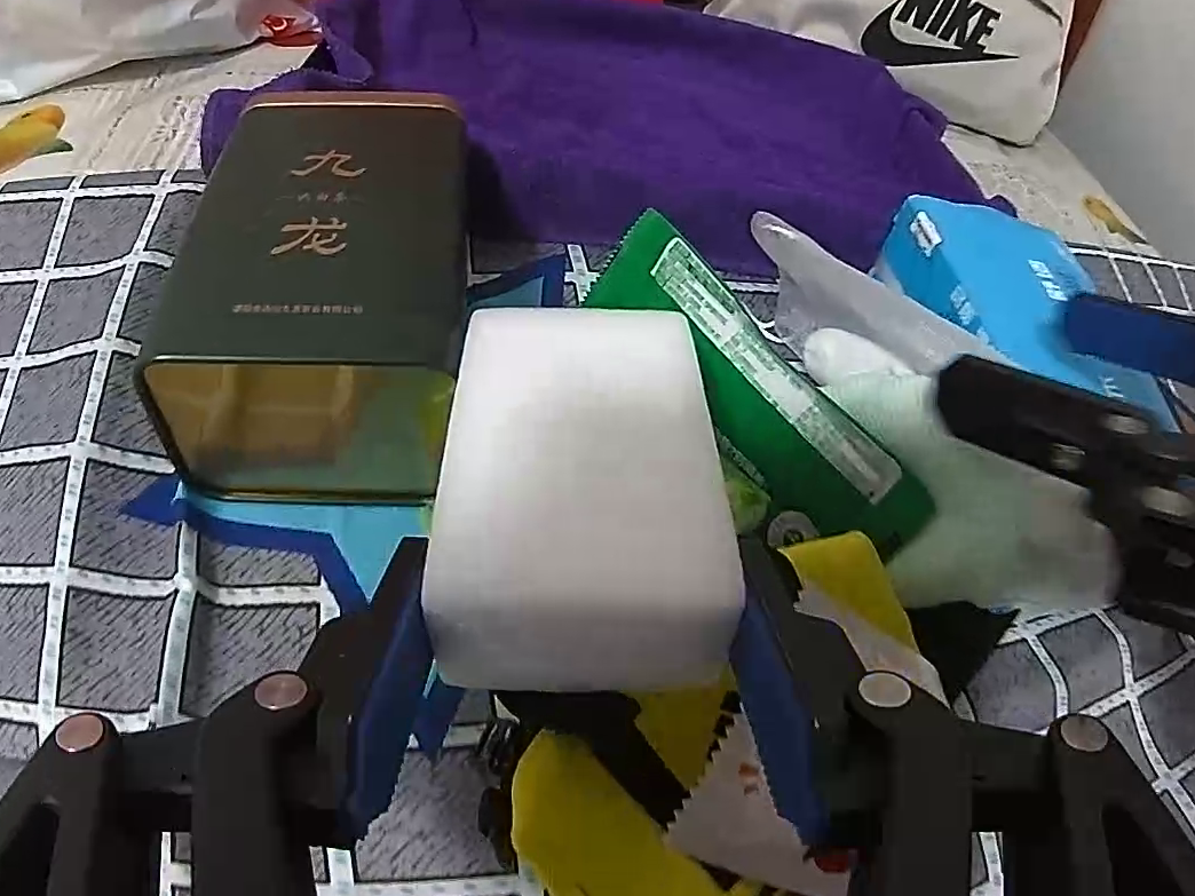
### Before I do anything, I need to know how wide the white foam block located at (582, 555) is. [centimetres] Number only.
5

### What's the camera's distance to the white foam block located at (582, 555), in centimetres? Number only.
10

